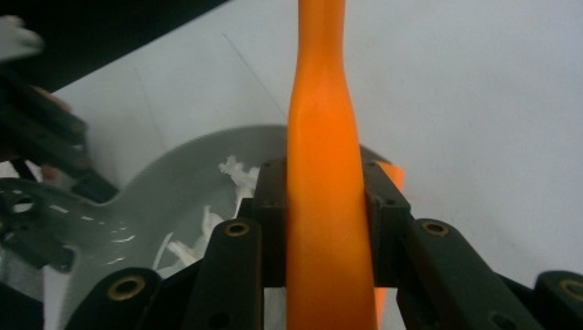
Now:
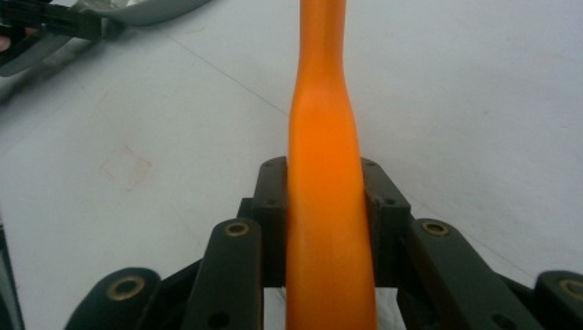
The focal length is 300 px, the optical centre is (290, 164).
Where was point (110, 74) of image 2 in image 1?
hidden
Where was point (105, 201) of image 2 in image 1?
out of view
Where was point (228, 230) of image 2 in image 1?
on the gripper
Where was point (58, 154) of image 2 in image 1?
out of view
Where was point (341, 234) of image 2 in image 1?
moved
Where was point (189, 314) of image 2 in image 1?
on the gripper
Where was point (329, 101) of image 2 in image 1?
moved
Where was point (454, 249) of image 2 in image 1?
on the gripper
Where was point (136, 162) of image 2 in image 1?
out of view
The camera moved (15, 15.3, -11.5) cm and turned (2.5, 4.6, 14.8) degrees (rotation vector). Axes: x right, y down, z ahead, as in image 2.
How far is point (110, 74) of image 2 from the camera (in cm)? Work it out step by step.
Same point in image 1: hidden, so can't triangulate
Depth ≈ 27.9 cm
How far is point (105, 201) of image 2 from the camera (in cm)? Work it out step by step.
Same point in image 1: out of view, so can't triangulate
Depth ≈ 20.5 cm
